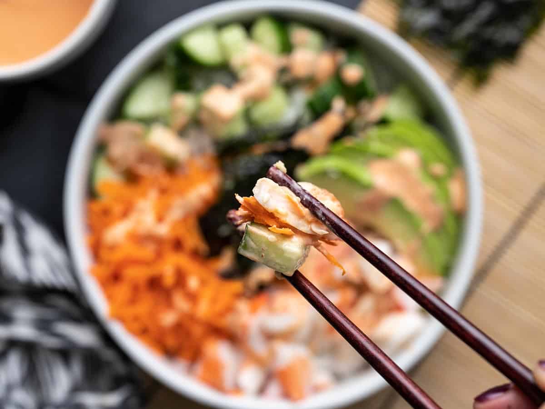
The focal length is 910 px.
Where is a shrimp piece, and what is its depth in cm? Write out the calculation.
Location: (294, 208)
Opposite edges: (253, 188), (341, 217)
Size in pixels = √((341 - 253)² + (217 - 188)²) = 93 px
Physical size ≈ 2.7 cm
Depth = focal length · physical size / size in pixels = 910 · 2.7 / 93 = 26.4 cm
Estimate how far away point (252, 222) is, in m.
0.266
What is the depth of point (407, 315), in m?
0.391
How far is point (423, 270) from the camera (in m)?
0.395
